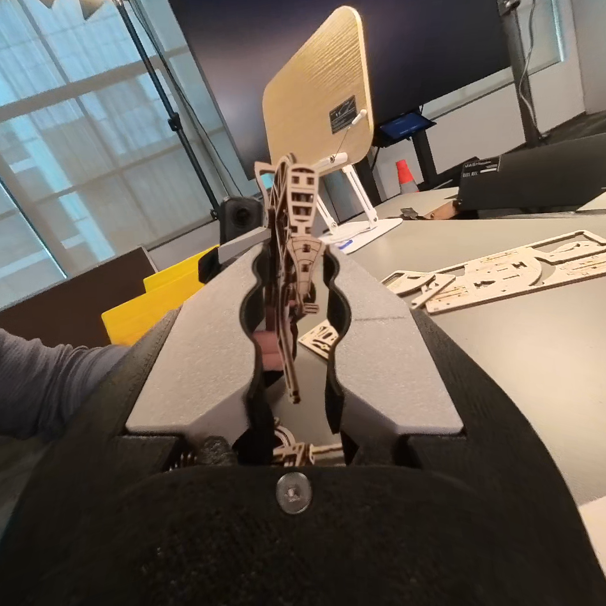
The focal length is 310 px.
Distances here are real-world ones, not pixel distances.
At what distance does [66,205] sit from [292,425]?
306.4cm

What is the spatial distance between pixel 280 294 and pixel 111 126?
10.192 feet

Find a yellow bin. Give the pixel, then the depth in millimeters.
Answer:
(166, 289), 470 millimeters

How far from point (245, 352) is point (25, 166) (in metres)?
3.282

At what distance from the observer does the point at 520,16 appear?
3.347 meters

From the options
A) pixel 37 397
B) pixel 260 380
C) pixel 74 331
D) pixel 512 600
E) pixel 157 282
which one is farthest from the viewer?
pixel 74 331

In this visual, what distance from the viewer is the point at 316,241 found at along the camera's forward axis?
0.124 m

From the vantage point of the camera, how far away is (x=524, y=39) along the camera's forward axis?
3.417 meters

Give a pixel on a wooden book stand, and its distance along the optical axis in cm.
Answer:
[319,96], 54.5 cm

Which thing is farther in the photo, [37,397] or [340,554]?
[37,397]

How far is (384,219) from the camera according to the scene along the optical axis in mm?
678

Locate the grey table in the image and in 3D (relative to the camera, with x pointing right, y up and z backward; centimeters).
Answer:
[530, 367], at (14.7, -4.0, -21.2)

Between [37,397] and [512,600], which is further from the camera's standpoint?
[37,397]

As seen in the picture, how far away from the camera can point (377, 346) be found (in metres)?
0.084

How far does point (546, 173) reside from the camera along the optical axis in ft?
1.526

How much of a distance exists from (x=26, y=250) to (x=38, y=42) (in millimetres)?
1570

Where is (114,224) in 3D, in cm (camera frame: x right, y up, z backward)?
(-162.2, 68.9, -259.9)

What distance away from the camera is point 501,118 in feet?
11.472

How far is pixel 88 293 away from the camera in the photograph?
7.962ft

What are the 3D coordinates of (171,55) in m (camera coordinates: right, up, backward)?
(-1.095, 2.064, -2.395)
